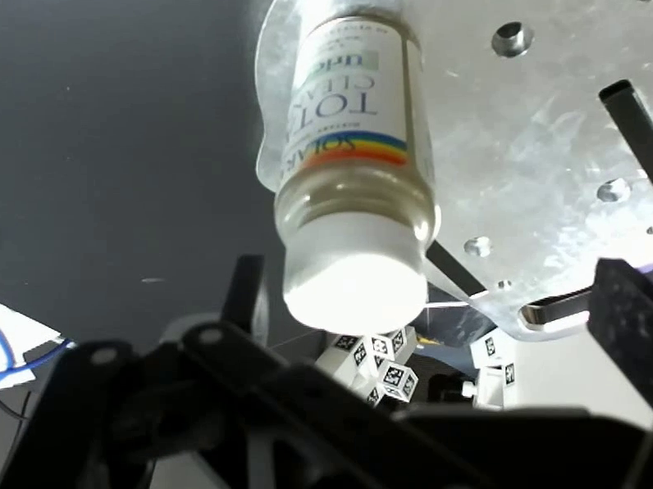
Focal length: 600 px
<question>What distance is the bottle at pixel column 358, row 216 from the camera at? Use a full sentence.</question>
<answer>Looking through the camera, the bottle at pixel column 358, row 216 is about 16.1 centimeters away.</answer>
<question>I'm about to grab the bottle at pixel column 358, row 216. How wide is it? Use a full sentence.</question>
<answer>Measured across, the bottle at pixel column 358, row 216 comes to 4.5 centimeters.</answer>
